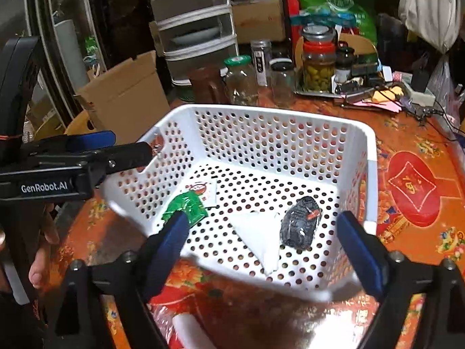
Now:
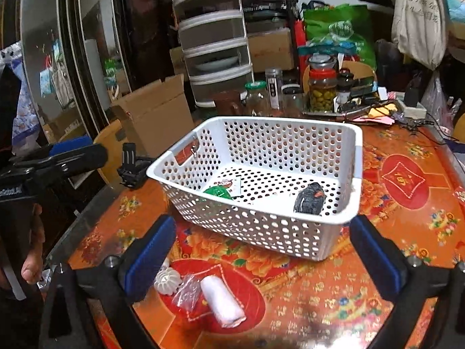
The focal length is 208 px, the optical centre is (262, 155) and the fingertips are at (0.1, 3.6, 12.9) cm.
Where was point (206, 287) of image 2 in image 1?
[178, 327]
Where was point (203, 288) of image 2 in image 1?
[175, 326]
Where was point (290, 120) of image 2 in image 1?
[277, 111]
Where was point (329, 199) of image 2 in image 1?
[325, 215]
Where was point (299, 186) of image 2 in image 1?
[288, 194]
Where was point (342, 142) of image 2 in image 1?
[345, 144]
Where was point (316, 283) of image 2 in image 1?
[304, 322]
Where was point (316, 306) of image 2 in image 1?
[303, 348]
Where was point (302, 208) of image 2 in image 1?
[291, 234]
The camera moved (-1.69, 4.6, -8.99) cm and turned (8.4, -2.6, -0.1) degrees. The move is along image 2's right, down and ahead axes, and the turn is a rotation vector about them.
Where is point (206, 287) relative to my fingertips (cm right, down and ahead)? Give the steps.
In image 1: (178, 327)
Lens distortion: too large to triangulate
Estimated depth: about 22.7 cm
Right of the camera: about -7.4 cm
Down from the camera: about 17.4 cm
From the fingertips = (right, down, depth) - fingertips = (-7.4, 17.4, 22.7) - (0.1, 3.6, 12.9) = (-7.5, 13.8, 9.8) cm
Would closing now pinch that exact spot? no
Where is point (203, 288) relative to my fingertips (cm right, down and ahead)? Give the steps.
In image 1: (175, 326)
Lens distortion: too large to triangulate
Estimated depth: about 22.9 cm
Right of the camera: about -7.8 cm
Down from the camera: about 17.7 cm
From the fingertips = (right, down, depth) - fingertips = (-7.8, 17.7, 22.9) - (0.1, 3.6, 12.9) = (-7.9, 14.1, 10.0) cm
Would closing now pinch that exact spot? no
